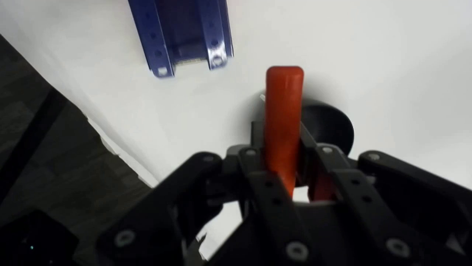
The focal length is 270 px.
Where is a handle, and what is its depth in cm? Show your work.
Position in the image: (284, 99)
Edge pixels: (263, 130), (300, 132)
Apparent span = sqrt((300 - 263)^2 + (132 - 130)^2) = 37 px
Real span: about 1.8 cm
Depth = focal length * real span / apparent span = 270 * 1.8 / 37 = 13.1 cm
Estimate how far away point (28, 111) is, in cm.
131.7
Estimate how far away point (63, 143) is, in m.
1.422
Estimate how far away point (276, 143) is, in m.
0.137
